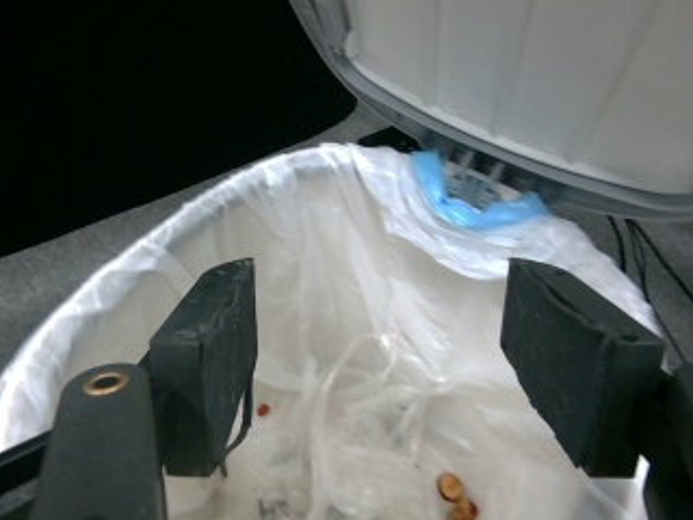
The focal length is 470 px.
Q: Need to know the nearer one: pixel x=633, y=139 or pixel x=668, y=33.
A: pixel x=668, y=33
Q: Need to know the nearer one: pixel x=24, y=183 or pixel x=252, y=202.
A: pixel x=252, y=202
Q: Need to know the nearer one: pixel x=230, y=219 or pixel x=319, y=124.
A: pixel x=230, y=219
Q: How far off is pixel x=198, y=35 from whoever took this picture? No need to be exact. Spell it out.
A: ninety-seven centimetres
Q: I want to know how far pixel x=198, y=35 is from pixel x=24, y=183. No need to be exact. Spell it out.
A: forty-nine centimetres
